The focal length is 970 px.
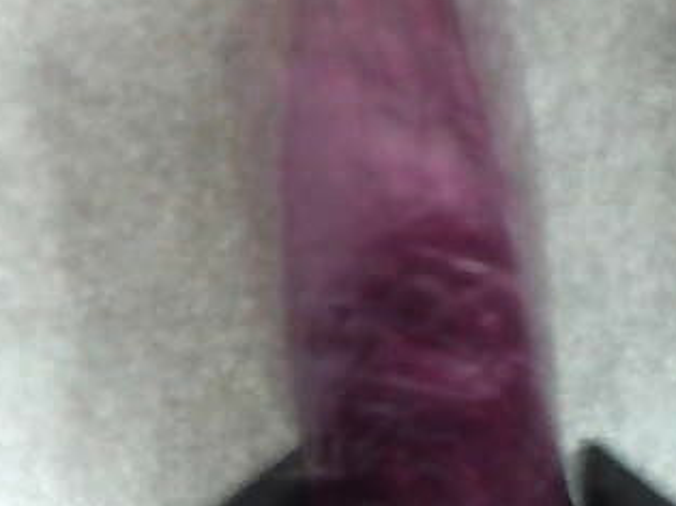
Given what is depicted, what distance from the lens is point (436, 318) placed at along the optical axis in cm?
10.3

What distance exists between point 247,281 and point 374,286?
1.80 inches

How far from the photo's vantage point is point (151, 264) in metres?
0.148

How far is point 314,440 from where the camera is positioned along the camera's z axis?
0.362ft

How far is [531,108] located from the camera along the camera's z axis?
0.140 m

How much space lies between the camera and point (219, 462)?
151 millimetres

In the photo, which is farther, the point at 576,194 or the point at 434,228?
the point at 576,194

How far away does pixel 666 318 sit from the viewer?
0.468 ft

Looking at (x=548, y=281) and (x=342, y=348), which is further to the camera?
(x=548, y=281)

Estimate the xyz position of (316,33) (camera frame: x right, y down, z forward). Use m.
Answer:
(-0.002, -0.025, 0.110)

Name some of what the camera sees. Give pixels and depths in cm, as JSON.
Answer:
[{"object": "eggplant", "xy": [421, 299], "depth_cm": 10.3}]

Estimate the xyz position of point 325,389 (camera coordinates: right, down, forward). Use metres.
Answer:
(-0.001, 0.015, 0.107)

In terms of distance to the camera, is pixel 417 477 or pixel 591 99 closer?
pixel 417 477

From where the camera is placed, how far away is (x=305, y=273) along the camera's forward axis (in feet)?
0.360

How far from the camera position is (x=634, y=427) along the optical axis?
145 millimetres

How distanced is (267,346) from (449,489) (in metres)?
0.054

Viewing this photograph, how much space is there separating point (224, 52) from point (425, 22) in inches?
1.68

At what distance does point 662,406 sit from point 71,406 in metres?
0.089
